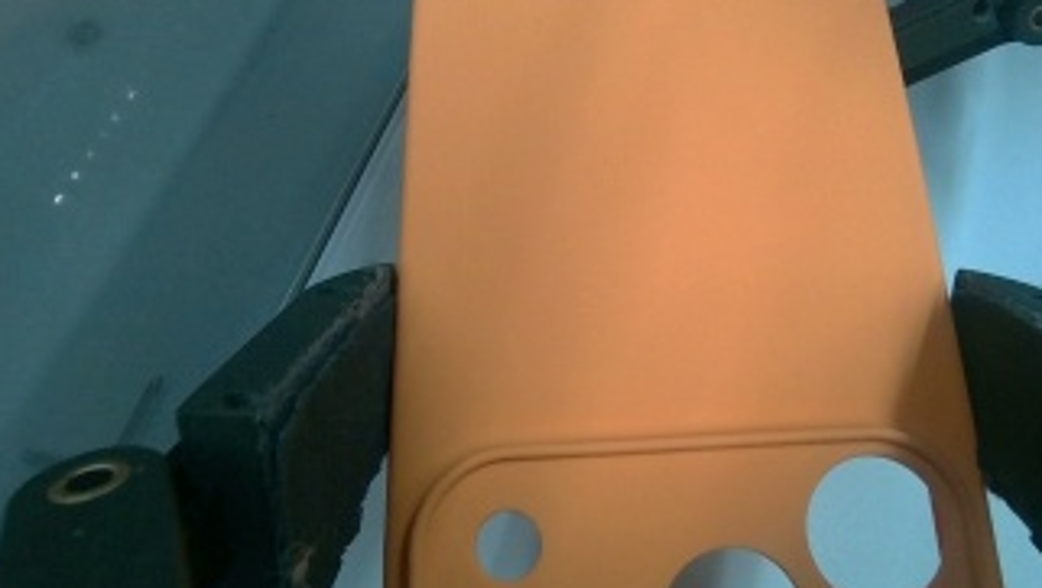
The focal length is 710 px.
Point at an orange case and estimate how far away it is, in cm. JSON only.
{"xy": [680, 329], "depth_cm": 8.2}
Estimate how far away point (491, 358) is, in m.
0.081
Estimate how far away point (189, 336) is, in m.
0.151
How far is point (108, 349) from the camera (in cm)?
14.9
